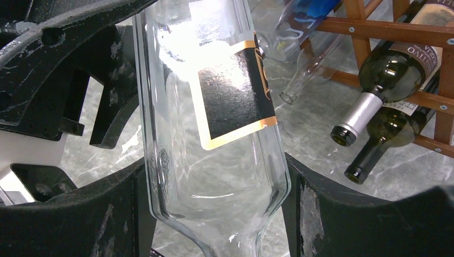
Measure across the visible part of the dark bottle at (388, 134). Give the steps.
Actual span: about 14.1 cm
Opposite edges: (351, 180), (413, 104)
Span in pixels = sqrt((413 - 351)^2 + (180 - 104)^2) = 98 px
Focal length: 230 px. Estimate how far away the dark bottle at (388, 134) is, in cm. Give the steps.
Distance = focal length * actual span / span in pixels = 230 * 14.1 / 98 = 33.1 cm
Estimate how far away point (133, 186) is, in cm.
9.8
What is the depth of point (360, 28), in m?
0.29
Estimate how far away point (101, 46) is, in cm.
17.1
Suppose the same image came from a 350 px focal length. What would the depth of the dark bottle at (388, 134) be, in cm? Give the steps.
Distance = focal length * actual span / span in pixels = 350 * 14.1 / 98 = 50.4 cm
